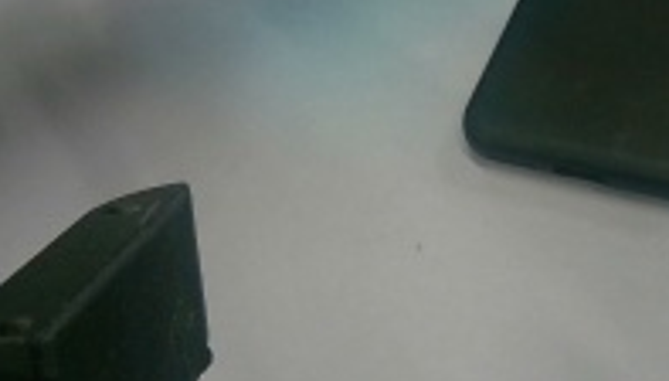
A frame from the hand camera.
Query: In the actual world, pixel (269, 277) is how far from pixel (73, 365)? Reply in plain English.
Result: Estimated: 15.8 centimetres.
Query: In the actual world, pixel (494, 73) is how far from pixel (79, 18)? Reply in plain English.
Result: Estimated: 21.2 centimetres.
Query: In the actual world, pixel (463, 8) is how far from pixel (361, 158)? Reply in plain English.
Result: Estimated: 6.2 centimetres.
Query: Of pixel (79, 18) and pixel (269, 277), which sits deeper in the scene? Reply in plain English.
Result: The more distant is pixel (79, 18).
Query: Going by depth from the camera, is pixel (73, 365) the nearer one relative to pixel (361, 158)?
Result: yes
